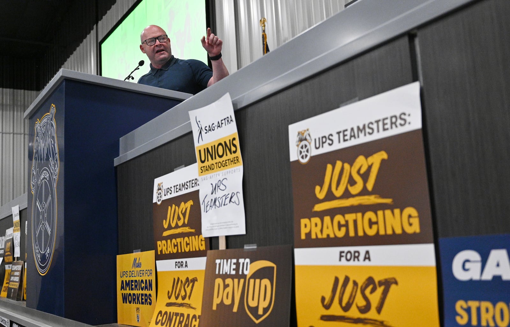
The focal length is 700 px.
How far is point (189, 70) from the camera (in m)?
4.08
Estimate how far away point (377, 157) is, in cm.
191.9
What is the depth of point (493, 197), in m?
1.76
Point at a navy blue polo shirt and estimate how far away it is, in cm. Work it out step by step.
Location: (179, 76)
Edge pixels: (140, 77), (212, 74)
Size in the image = √((212 - 140)² + (77 - 74)²) = 72 px
Physical size ≈ 42.5 cm
Distance = focal length · physical size / size in the image = 700 · 42.5 / 72 = 413.2 cm
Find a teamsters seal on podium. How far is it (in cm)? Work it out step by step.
Location: (45, 189)
Edge pixels: (42, 274), (51, 104)
Size in the image = √((51 - 42)² + (274 - 104)²) = 170 px
Physical size ≈ 76.1 cm
Distance = focal length · physical size / size in the image = 700 · 76.1 / 170 = 313.4 cm
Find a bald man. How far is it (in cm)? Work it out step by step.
Location: (180, 68)
Edge pixels: (140, 49), (228, 75)
Size in the image = √((228 - 140)² + (75 - 49)²) = 92 px
Physical size ≈ 53.8 cm
Distance = focal length · physical size / size in the image = 700 · 53.8 / 92 = 409.3 cm
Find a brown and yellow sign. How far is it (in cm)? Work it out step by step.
Location: (178, 217)
Edge pixels: (177, 172), (180, 257)
Size in the image = √((180 - 177)² + (257 - 172)²) = 85 px
Physical size ≈ 31.3 cm
Distance = focal length · physical size / size in the image = 700 · 31.3 / 85 = 257.8 cm
